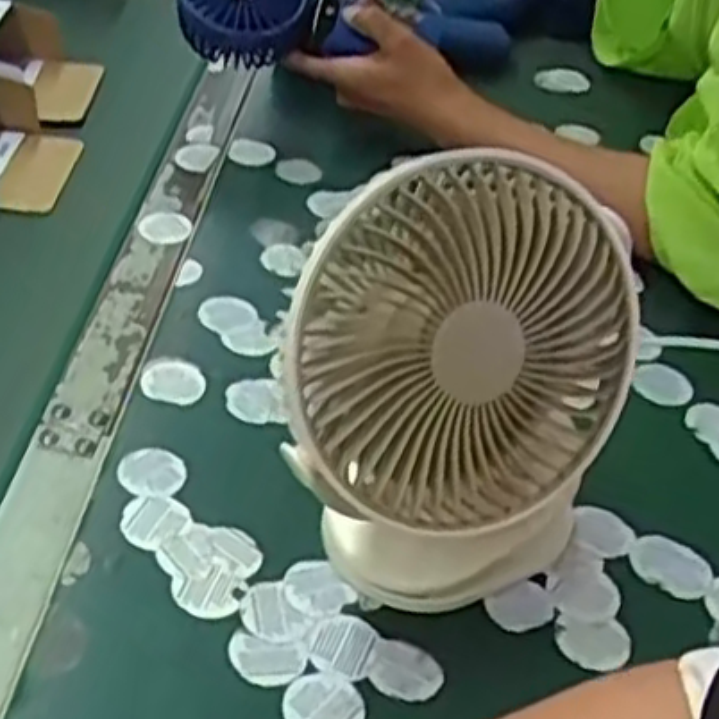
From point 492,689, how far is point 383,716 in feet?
0.169

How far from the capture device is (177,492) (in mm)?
511

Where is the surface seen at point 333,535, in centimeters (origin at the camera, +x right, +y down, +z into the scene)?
(-1.2, 8.1, 49.0)

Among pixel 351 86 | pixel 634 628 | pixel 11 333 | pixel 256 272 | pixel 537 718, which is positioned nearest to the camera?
pixel 537 718

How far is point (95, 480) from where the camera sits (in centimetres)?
51.1

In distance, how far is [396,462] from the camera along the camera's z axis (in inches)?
17.33

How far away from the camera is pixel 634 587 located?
52.0cm

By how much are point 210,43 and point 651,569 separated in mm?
427

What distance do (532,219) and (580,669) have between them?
0.199 meters

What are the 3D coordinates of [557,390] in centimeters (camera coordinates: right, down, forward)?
(7.9, 1.3, 44.6)

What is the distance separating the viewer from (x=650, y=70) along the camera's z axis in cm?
85.5

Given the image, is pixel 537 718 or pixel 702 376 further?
pixel 702 376

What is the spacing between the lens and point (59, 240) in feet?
2.108

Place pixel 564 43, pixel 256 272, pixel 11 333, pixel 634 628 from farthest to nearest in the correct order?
pixel 564 43 > pixel 256 272 > pixel 11 333 > pixel 634 628

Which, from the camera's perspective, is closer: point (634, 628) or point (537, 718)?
point (537, 718)

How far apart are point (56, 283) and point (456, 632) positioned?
30.2 centimetres

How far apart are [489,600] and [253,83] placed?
0.415 meters

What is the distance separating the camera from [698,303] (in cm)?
65.1

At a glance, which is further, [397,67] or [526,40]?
[526,40]

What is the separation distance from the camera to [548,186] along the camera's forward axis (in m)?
0.429

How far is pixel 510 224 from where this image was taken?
42.6cm

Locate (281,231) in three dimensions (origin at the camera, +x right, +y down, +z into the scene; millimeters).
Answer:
(-48, -77, 668)

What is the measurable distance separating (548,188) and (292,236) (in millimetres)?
262
